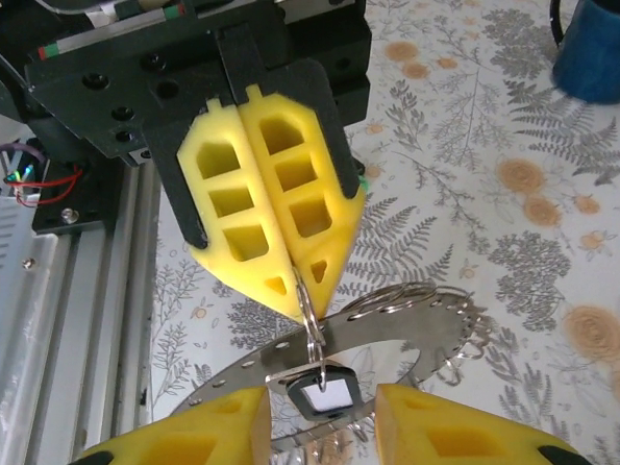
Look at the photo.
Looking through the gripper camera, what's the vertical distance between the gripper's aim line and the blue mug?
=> In end-effector coordinates, the vertical delta from the gripper's pointing axis to the blue mug is 0.067 m up.
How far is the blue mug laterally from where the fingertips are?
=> The horizontal offset in the image from the tool tip to the blue mug is 0.262 m right.
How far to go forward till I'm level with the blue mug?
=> The gripper's remaining advance to be level with the blue mug is 0.334 m.
